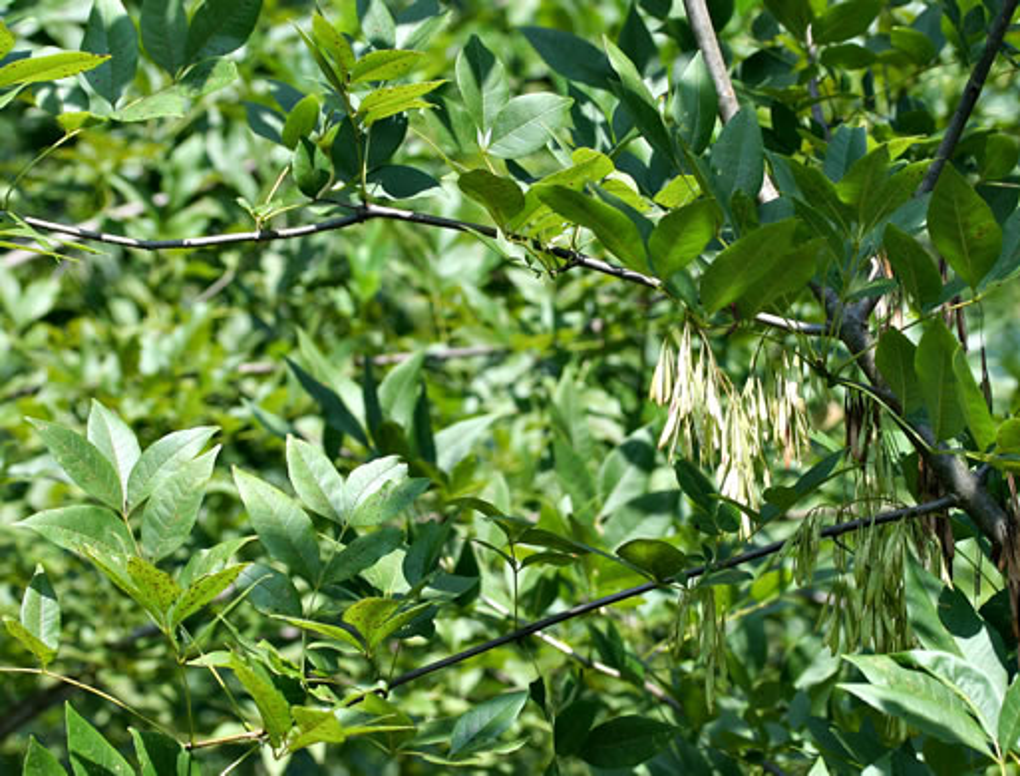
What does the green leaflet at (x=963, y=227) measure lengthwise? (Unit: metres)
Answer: 0.064 m
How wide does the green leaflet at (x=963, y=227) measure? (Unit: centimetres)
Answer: 3.7 cm
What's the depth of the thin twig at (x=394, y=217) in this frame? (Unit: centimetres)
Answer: 111.9 cm
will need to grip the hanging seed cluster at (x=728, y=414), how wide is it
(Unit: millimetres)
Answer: 84 mm
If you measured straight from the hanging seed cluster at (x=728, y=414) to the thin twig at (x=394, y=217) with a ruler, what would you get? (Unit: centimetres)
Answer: 24.2 cm
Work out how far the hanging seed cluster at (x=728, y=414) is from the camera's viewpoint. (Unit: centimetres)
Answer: 106.8 cm
